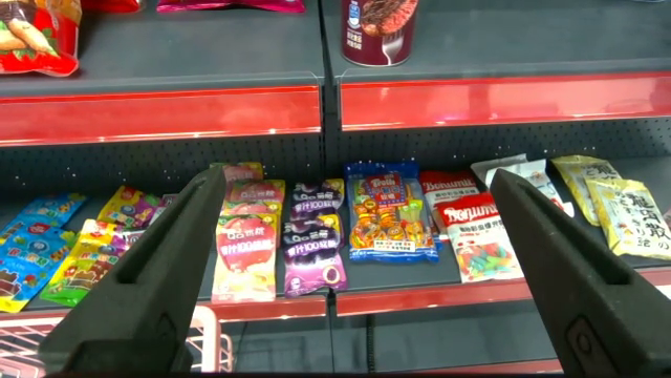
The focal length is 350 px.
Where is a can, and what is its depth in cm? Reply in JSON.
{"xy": [379, 20], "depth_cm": 29.9}
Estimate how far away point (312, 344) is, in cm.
79.3
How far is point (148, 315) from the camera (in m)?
0.072
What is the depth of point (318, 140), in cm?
75.5
